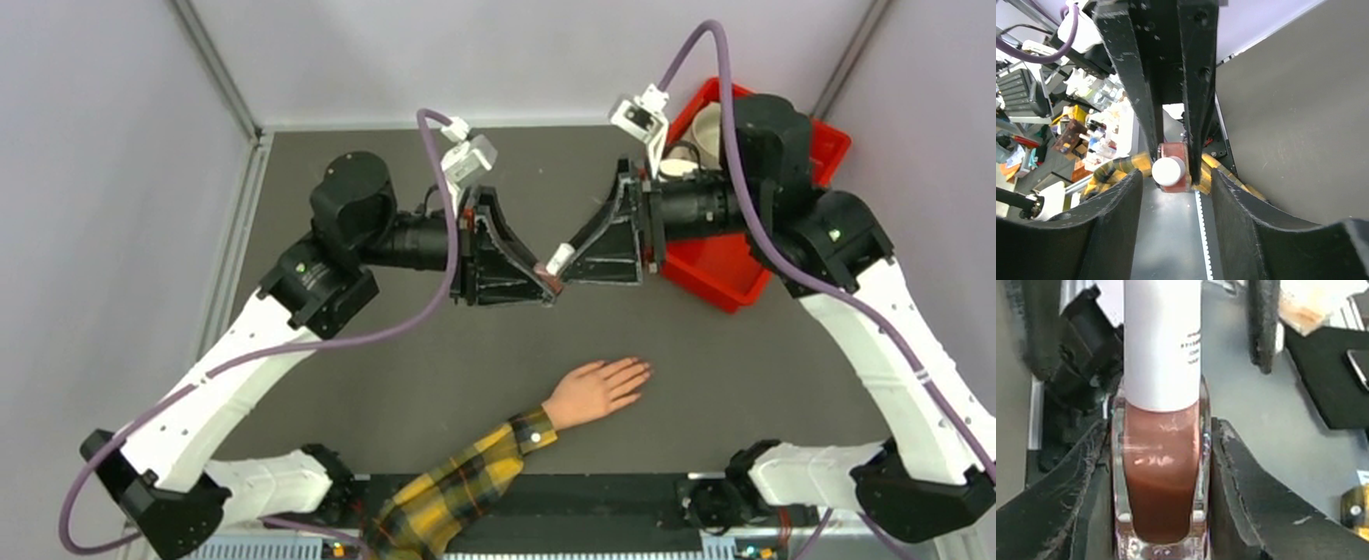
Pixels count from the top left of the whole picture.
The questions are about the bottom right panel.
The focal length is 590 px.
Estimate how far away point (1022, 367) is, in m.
0.639
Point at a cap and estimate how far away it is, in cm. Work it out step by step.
Pixel: (1162, 329)
Endpoints: (1124, 331), (1199, 331)
Apparent size = 1199 − 1124 = 75 px
Physical size ≈ 1.5 cm
Distance from the camera = focal length × physical size ÷ apparent size = 590 × 1.5 ÷ 75 = 11.8 cm
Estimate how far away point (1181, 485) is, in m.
0.116
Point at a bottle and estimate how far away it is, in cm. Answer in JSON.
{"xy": [1162, 494], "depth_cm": 11.7}
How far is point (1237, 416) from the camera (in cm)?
76.1
